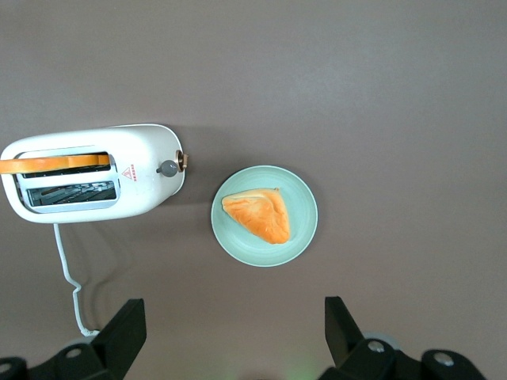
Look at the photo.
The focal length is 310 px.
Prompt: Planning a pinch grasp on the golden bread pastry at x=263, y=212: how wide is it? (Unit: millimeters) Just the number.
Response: 107

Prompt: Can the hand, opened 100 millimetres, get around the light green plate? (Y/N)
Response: N

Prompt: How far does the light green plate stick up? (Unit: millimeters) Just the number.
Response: 17

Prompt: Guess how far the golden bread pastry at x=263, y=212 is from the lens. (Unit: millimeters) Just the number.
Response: 543

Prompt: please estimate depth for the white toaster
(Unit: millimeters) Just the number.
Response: 419

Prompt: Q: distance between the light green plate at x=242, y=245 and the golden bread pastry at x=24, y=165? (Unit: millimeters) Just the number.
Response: 373

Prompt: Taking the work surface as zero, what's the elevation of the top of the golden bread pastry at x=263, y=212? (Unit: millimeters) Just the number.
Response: 49

